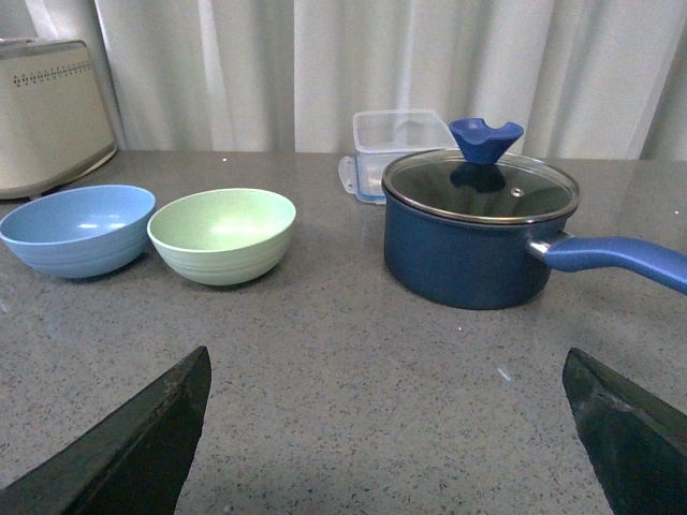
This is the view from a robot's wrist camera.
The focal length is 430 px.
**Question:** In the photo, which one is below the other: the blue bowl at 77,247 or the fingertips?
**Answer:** In the photo, the fingertips are below the blue bowl at 77,247.

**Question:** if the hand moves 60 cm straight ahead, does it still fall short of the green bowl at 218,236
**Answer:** no

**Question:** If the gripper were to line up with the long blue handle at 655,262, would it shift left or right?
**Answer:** Right.

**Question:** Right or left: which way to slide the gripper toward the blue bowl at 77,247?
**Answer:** Hmm, left.

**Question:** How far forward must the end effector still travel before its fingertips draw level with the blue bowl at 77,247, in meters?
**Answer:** I'd say 0.24 m.

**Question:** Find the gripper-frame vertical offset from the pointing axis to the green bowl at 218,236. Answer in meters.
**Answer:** For the arm to point straight at the green bowl at 218,236, its up/down shift in the tool frame is 0.13 m down.

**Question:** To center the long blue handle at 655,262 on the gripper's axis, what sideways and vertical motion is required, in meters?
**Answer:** Go 0.18 m to the right and 0.06 m down.

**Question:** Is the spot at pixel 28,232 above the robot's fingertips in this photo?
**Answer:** Yes.

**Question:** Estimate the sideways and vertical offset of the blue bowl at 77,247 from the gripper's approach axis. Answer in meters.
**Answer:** To line the gripper up with the blue bowl at 77,247 in its own frame, it should move 0.23 m to the left and 0.10 m down.

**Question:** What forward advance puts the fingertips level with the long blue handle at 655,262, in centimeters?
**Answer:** 14 cm more.

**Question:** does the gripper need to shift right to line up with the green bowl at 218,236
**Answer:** no

